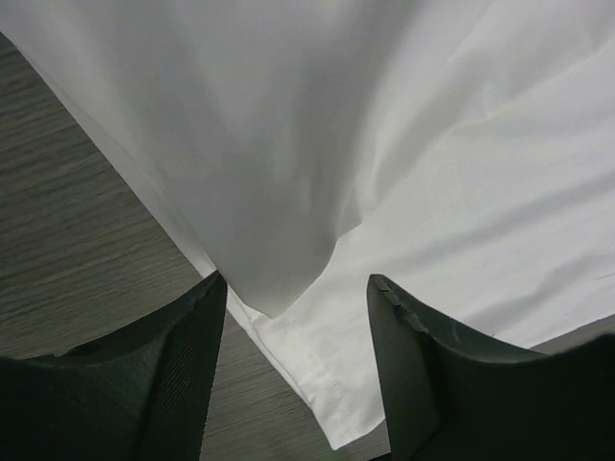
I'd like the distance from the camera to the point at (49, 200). 14 cm.
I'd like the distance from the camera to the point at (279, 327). 20 cm.
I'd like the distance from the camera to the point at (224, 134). 13 cm.
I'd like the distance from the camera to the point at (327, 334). 21 cm.
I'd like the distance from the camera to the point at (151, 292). 17 cm.
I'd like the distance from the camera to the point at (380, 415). 27 cm.
